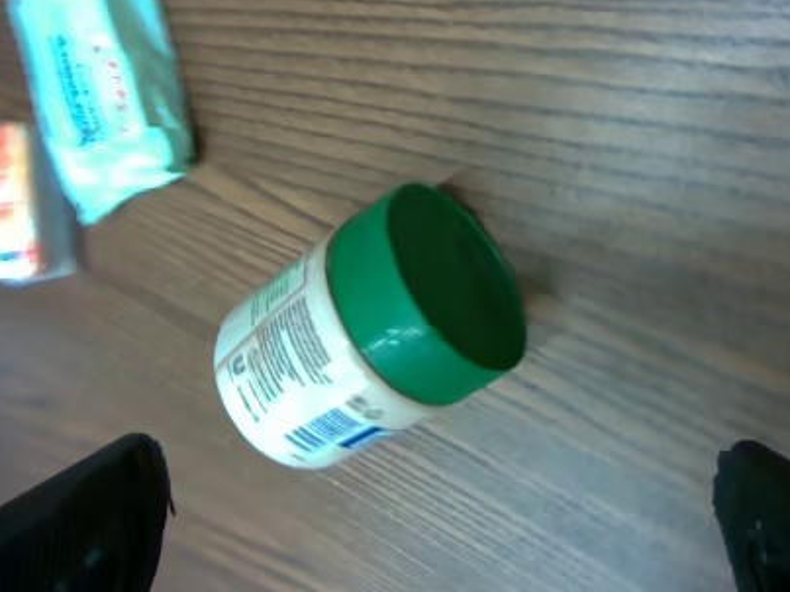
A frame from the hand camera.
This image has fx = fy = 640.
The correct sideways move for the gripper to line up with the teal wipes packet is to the left.
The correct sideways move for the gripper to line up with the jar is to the left.
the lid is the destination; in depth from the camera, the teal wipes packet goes closer
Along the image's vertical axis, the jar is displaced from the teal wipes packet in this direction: down.
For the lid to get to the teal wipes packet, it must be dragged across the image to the left.
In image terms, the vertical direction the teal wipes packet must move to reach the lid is down.
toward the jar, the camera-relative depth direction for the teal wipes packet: closer
